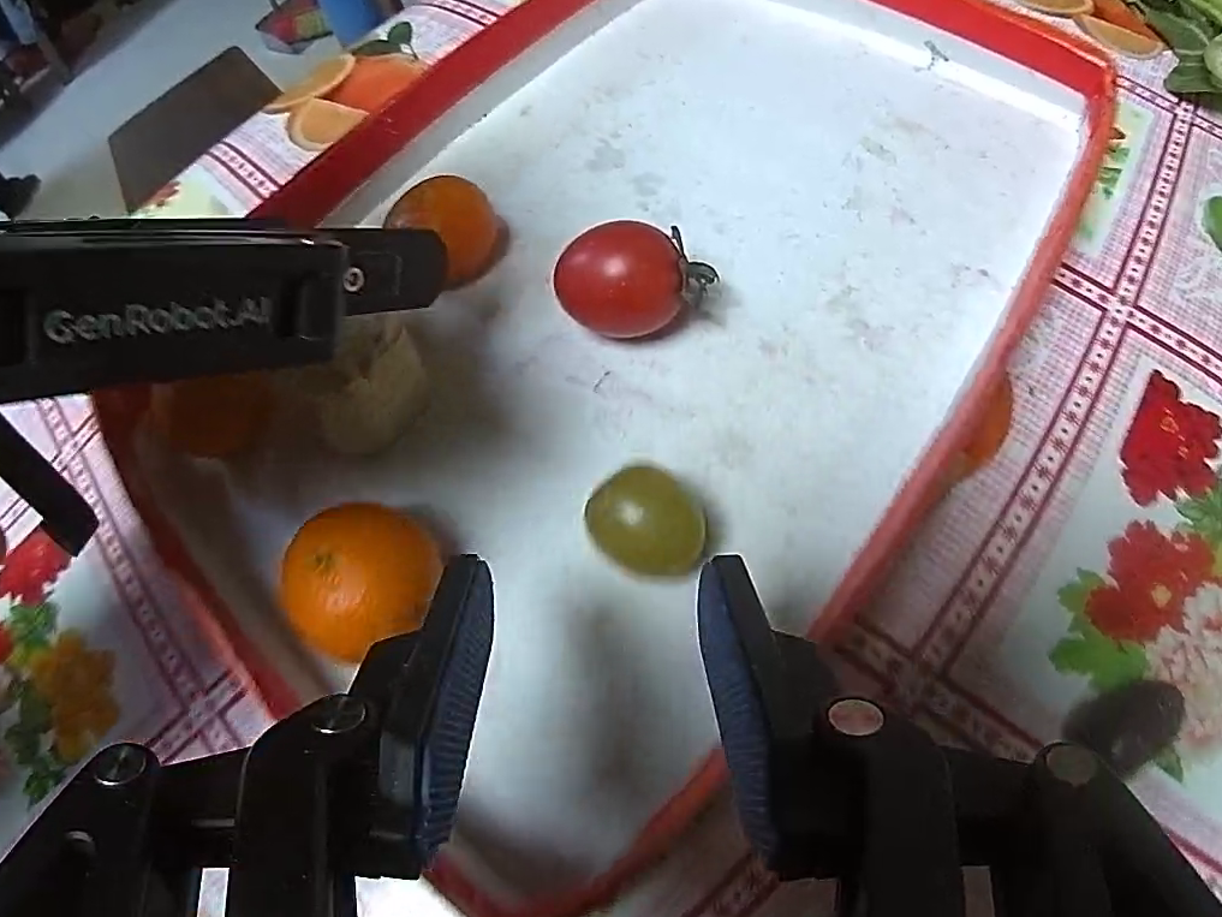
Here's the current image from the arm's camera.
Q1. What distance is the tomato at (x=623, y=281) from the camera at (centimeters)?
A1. 17.6

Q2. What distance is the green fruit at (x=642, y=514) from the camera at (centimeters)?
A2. 14.9

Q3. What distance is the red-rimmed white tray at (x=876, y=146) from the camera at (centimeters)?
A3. 21.7

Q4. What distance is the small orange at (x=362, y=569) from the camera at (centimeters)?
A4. 14.2

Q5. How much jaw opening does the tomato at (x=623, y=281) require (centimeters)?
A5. 3.4

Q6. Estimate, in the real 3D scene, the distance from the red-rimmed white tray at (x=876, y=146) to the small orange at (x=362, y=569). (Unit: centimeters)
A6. 19.5

